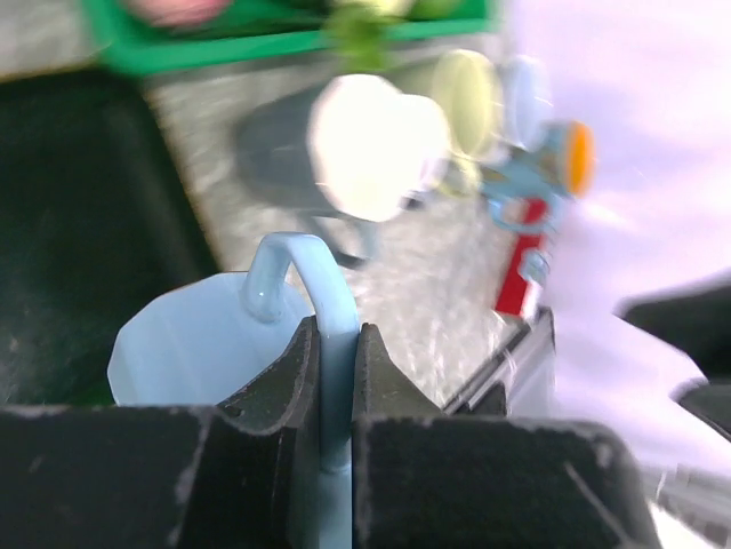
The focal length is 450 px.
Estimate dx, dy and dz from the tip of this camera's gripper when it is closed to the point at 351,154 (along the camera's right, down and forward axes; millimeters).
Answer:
(-2, -91, 120)

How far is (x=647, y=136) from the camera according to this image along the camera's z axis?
57.6 cm

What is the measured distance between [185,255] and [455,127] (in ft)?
0.870

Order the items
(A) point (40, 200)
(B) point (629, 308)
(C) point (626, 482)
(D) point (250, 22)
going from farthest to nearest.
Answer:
(D) point (250, 22) → (B) point (629, 308) → (A) point (40, 200) → (C) point (626, 482)

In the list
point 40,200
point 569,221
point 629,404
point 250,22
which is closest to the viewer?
point 40,200

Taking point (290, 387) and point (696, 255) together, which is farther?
point (696, 255)

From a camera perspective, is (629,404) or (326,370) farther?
(629,404)

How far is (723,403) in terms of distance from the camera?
22.2cm

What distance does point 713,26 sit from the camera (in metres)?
0.492

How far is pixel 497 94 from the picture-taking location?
406 mm

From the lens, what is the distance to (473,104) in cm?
40.6

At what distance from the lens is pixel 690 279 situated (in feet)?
2.017

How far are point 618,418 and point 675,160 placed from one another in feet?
1.510

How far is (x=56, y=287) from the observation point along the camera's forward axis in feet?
0.831

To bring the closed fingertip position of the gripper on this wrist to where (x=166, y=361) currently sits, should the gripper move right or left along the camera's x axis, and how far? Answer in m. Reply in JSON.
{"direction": "left", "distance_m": 0.063}

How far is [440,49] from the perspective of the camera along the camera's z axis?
0.476 m

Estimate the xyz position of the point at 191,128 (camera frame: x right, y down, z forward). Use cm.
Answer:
(-11.6, -10.0, 29.9)

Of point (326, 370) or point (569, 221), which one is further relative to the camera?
point (569, 221)

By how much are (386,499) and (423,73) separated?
1.238ft

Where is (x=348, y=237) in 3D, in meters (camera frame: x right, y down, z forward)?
(-0.014, -0.037, 0.413)

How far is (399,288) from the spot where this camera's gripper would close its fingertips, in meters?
0.332

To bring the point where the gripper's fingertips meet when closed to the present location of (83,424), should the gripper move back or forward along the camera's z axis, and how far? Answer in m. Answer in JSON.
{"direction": "back", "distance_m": 0.116}

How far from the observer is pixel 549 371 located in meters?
0.809

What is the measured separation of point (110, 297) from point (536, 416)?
0.734m

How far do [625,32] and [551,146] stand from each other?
0.216 meters

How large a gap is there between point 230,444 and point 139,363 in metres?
0.140

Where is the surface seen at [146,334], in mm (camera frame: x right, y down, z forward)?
(-78, 21, 160)
